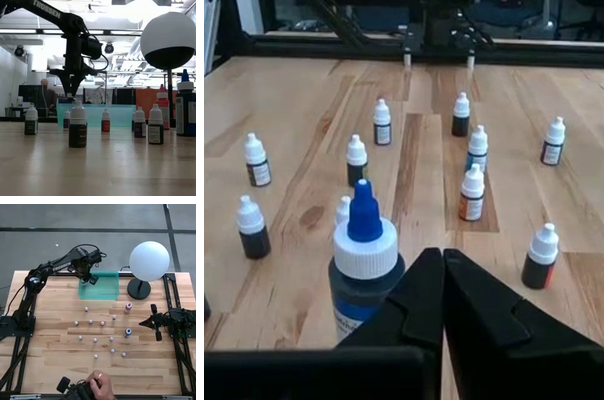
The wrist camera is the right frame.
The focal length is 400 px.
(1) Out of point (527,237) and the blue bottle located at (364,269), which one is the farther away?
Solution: point (527,237)
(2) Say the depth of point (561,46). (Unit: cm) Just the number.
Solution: 72.9
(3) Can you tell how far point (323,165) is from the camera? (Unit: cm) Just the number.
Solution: 40.5
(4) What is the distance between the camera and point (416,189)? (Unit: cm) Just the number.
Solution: 37.4
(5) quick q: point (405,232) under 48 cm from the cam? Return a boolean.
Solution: true
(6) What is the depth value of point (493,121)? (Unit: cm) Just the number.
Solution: 50.4
